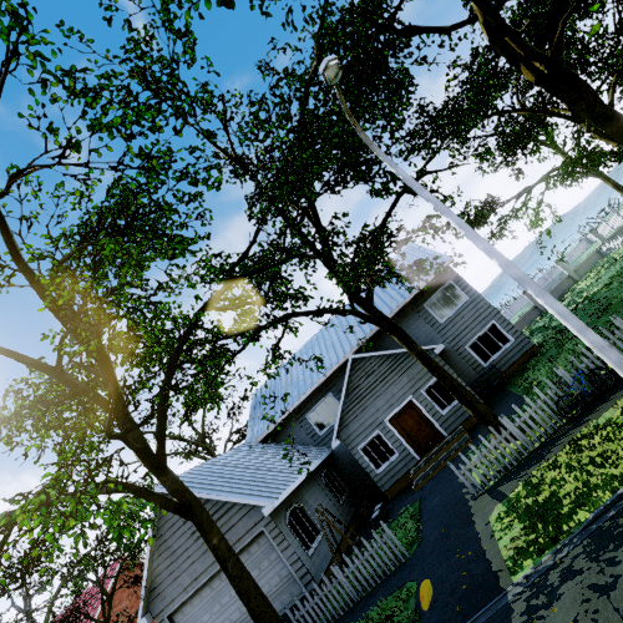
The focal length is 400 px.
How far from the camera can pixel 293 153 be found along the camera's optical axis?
9.94 m

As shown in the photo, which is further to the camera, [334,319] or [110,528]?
[334,319]

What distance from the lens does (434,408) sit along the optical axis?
18138 mm

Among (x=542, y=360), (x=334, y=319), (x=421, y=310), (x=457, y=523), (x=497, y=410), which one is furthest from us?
(x=334, y=319)

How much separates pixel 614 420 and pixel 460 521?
15.1 ft

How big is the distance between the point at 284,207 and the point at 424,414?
1226 centimetres

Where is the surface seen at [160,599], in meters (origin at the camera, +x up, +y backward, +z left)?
(-10.59, -15.68, 5.57)

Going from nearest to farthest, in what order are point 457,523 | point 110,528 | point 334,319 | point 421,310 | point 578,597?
point 578,597
point 110,528
point 457,523
point 421,310
point 334,319

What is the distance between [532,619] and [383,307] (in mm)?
17269

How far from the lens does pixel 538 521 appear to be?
805 cm

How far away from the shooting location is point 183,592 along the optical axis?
50.6 ft

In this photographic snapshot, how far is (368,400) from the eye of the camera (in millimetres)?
19037

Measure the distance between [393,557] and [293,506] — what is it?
5.50 metres

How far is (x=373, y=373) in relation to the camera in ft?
62.6

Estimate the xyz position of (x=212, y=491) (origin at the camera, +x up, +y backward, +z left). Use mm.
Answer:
(-6647, -15481, 3669)

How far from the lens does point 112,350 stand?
35.9 ft

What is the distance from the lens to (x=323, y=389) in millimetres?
22751

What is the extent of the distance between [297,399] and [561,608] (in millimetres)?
17174

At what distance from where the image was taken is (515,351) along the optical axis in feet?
65.8

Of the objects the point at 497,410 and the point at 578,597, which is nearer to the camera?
the point at 578,597

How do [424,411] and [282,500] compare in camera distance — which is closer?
[282,500]

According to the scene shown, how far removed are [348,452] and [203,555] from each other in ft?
29.7

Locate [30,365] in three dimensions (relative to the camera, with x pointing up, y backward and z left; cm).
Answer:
(-134, -1044, 716)
